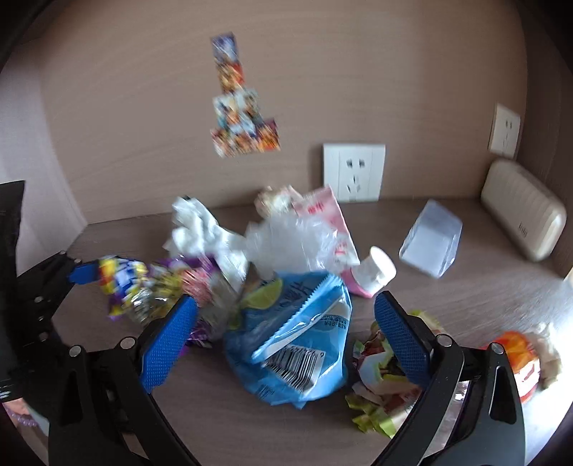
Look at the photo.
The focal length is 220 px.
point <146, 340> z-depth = 6.8 cm
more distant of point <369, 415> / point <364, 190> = Point <364, 190>
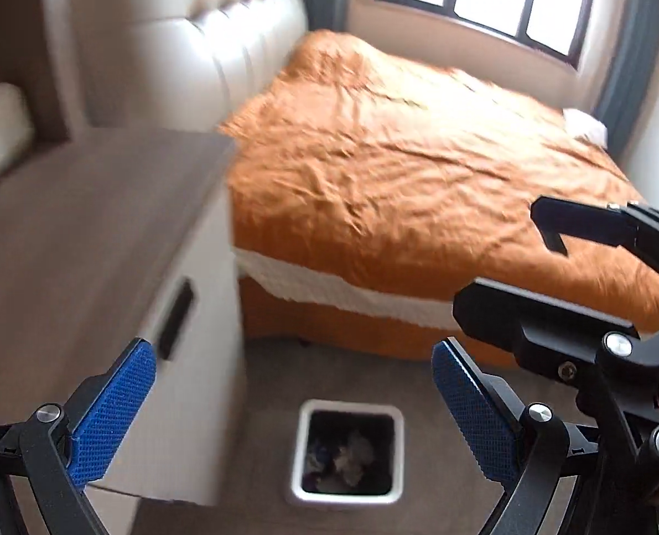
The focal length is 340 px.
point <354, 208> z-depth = 70.1 cm
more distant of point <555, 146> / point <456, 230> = Point <555, 146>
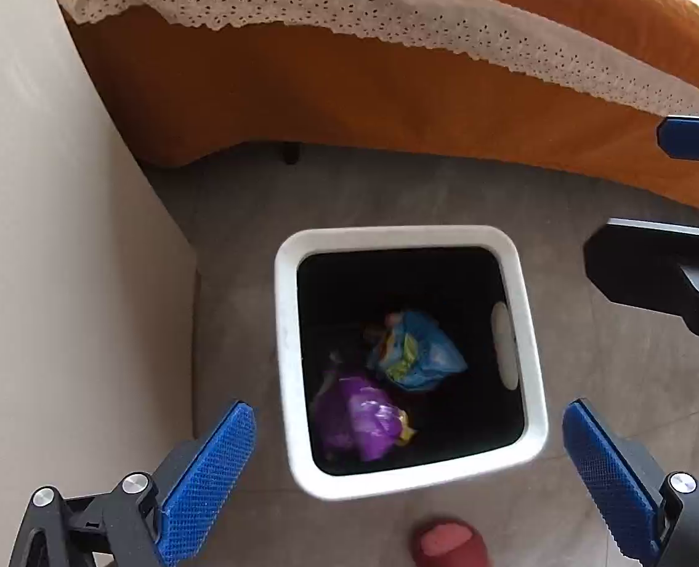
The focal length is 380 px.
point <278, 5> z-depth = 27.5 cm
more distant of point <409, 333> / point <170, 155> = Point <170, 155>
